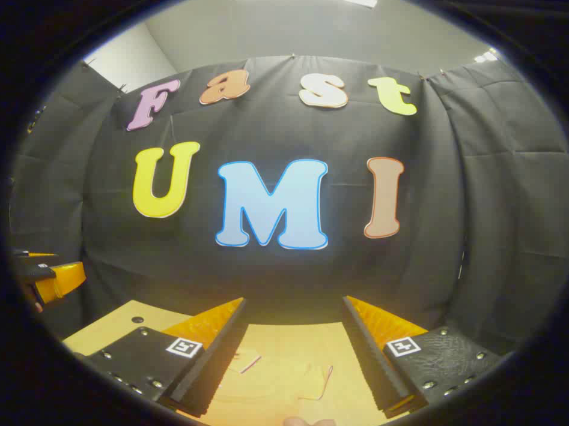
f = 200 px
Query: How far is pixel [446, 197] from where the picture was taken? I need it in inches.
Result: ~22.7 in
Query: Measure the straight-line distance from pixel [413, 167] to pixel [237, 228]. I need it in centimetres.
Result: ~72.5 cm
